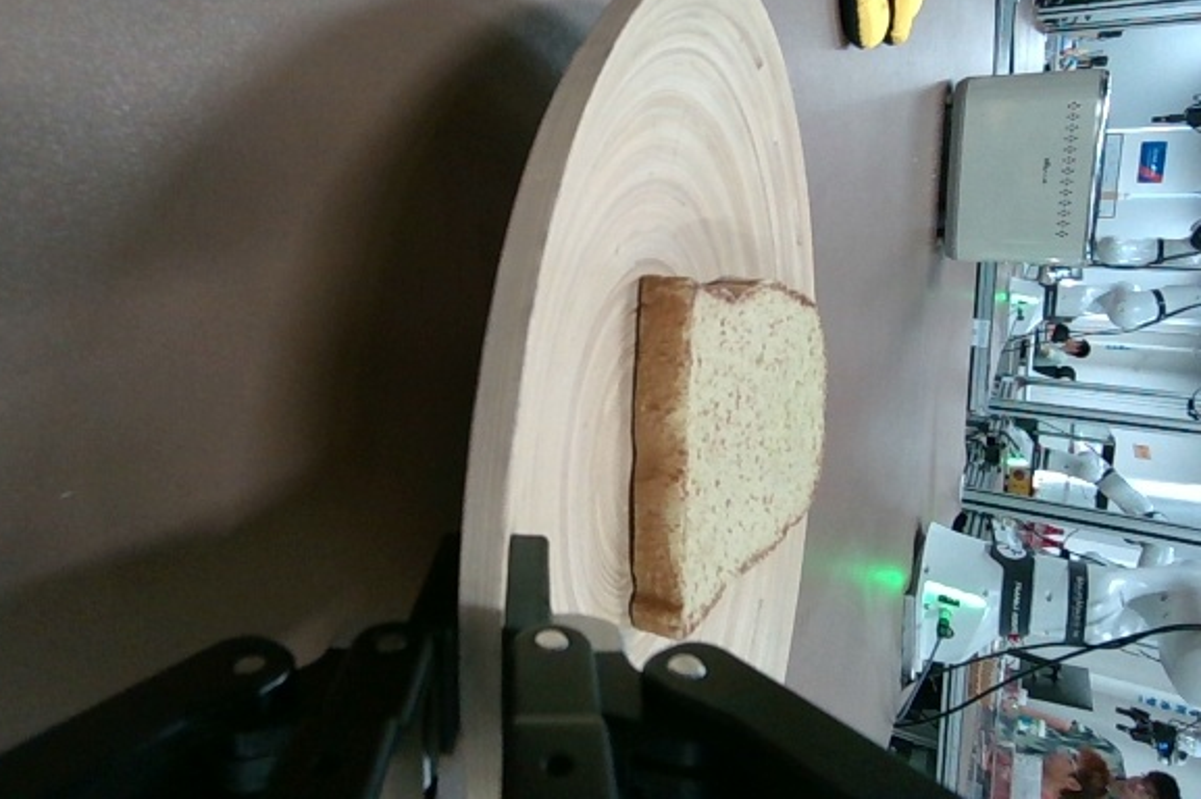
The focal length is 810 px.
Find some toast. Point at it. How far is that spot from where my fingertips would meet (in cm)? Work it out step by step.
Where the fingertips would meet: pixel (490, 613), depth: about 16.4 cm
Toast: pixel (733, 437), depth: about 28.3 cm
Ahead = object depth - fingertip depth = 28.3 - 16.4 = 11.9 cm
Right of the fingertips: about 7.8 cm
Down from the fingertips: about -1.7 cm
Straight-line distance = sqrt(ahead^2 + right^2 + down^2) = sqrt(11.9^2 + 7.8^2 + (-1.7)^2) = 14.3 cm
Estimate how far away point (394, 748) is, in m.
0.092
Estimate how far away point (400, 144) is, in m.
0.200
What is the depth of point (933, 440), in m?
1.210
